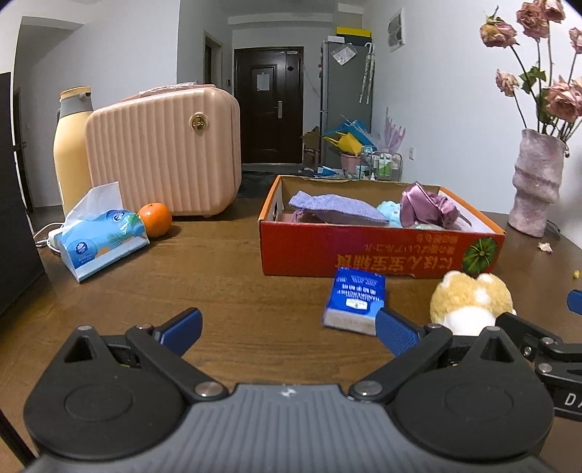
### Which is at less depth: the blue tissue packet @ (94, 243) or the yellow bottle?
the blue tissue packet

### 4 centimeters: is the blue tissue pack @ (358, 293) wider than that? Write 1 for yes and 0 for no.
1

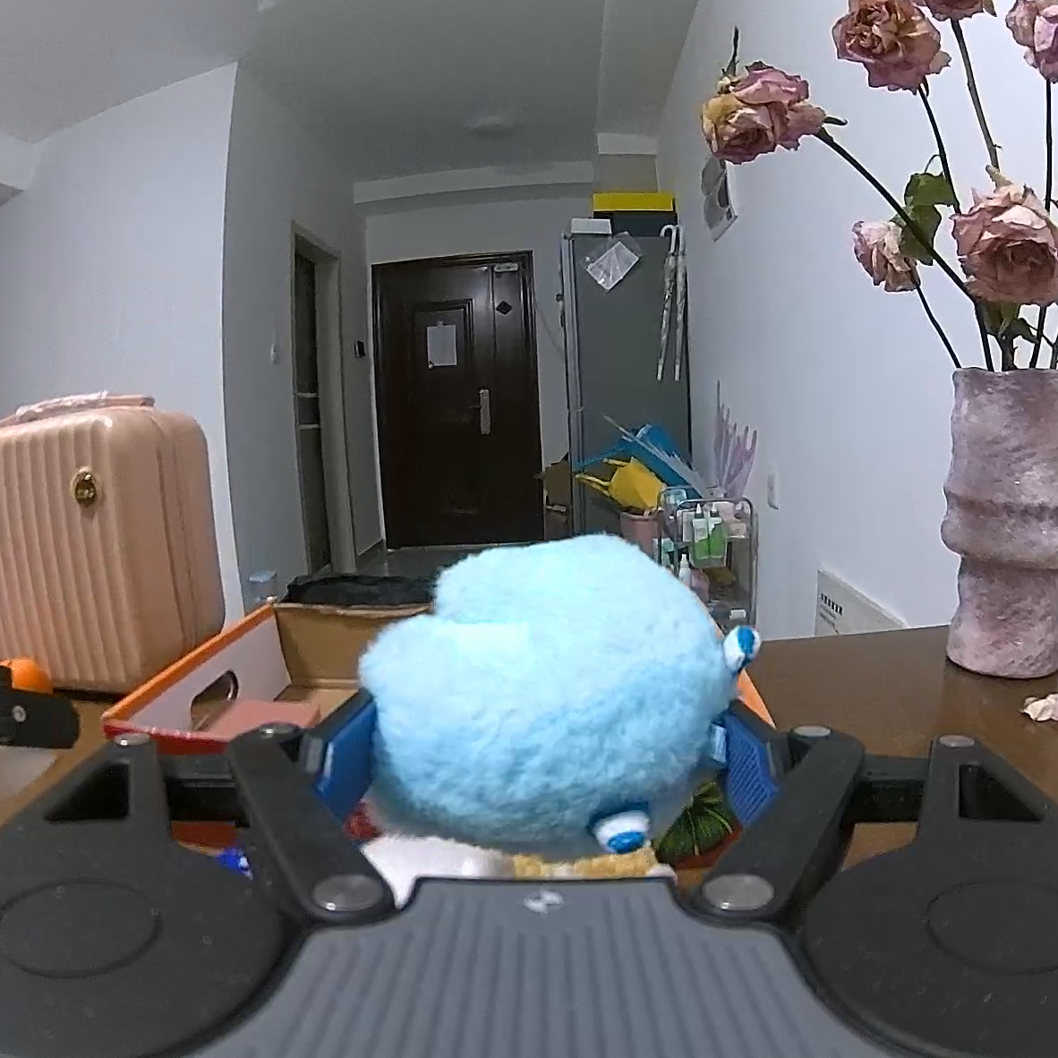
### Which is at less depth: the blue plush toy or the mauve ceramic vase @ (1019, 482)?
the blue plush toy

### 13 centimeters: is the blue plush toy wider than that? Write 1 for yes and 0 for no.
0

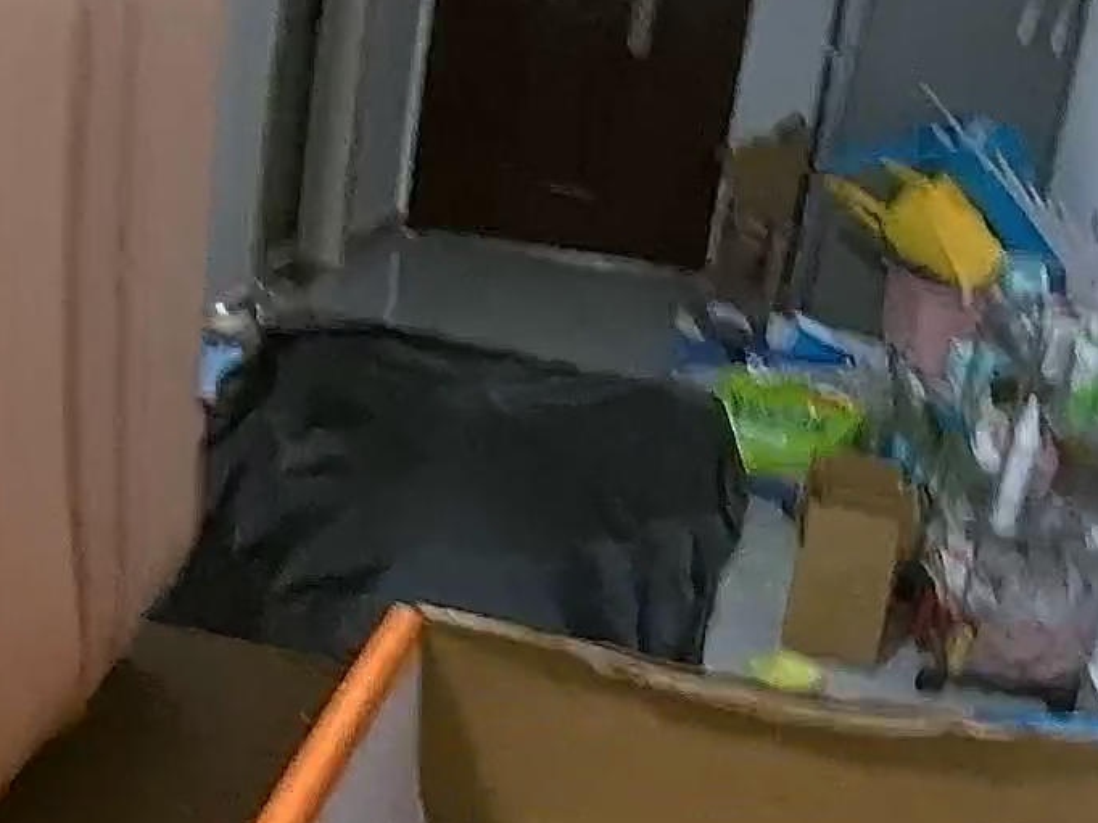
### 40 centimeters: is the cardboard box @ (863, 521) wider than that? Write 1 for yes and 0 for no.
0

